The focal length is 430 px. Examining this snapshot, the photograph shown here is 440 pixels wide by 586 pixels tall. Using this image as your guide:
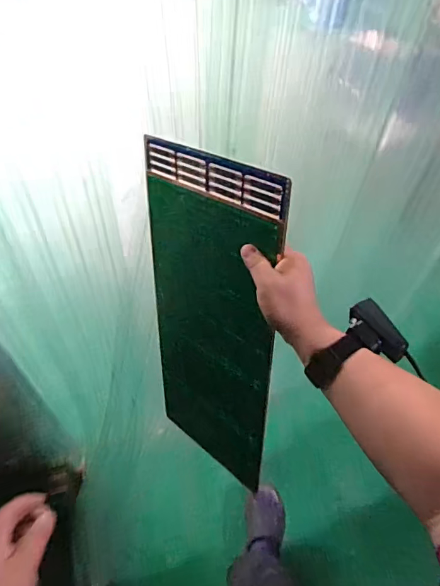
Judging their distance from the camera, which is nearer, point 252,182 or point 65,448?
point 252,182

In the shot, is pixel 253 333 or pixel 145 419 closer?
pixel 253 333

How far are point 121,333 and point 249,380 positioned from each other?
0.940 feet

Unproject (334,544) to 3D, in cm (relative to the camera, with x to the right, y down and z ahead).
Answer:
(34.1, 74.9, 128.3)

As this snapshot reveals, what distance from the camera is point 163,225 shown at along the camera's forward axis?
0.624 meters

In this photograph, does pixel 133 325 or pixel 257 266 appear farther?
pixel 133 325

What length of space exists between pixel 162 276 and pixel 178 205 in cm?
13.7

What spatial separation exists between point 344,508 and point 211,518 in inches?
15.79

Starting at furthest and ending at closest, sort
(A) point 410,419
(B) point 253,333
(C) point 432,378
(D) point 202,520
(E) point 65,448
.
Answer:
(C) point 432,378 → (D) point 202,520 → (E) point 65,448 → (B) point 253,333 → (A) point 410,419

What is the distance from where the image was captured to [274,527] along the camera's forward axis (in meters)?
1.205

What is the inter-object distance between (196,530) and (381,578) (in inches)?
20.98

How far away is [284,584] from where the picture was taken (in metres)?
1.159

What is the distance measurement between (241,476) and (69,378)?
0.399 meters

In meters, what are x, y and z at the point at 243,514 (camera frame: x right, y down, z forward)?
(0.066, 0.636, 1.234)

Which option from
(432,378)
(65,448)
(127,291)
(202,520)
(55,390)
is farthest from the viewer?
(432,378)

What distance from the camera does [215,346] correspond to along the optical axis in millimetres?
656

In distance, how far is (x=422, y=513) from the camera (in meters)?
0.371

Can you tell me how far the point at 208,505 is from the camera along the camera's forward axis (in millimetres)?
1257

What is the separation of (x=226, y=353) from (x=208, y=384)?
97 millimetres

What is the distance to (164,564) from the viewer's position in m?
1.217

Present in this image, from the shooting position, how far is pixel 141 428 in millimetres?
941

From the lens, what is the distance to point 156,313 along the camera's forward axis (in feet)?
2.404

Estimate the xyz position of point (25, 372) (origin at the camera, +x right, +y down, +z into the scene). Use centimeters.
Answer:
(-38.6, 15.8, 85.3)
